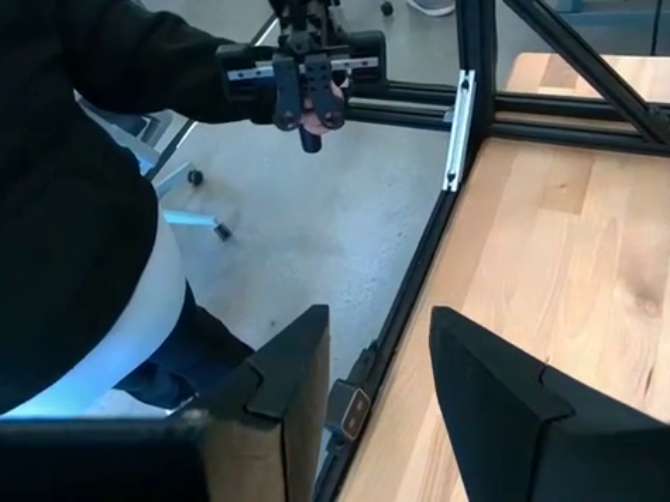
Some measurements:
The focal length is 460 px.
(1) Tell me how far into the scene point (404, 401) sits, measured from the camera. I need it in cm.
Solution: 47.7 cm
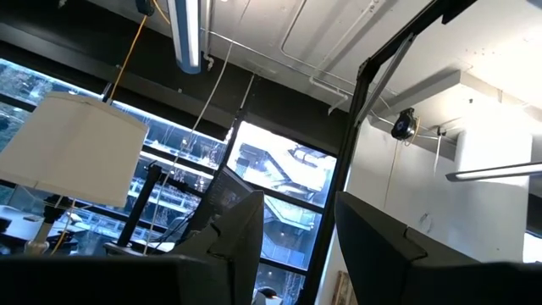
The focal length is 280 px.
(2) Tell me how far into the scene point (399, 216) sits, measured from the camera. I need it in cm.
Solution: 332.3 cm
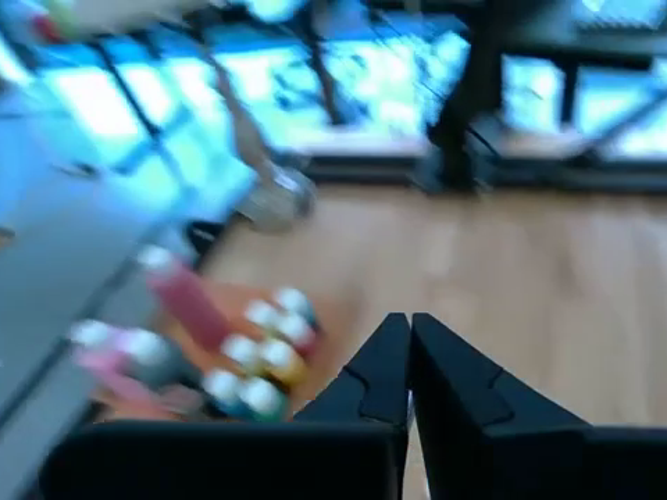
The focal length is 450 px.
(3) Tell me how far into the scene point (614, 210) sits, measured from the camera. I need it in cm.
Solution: 61.5 cm
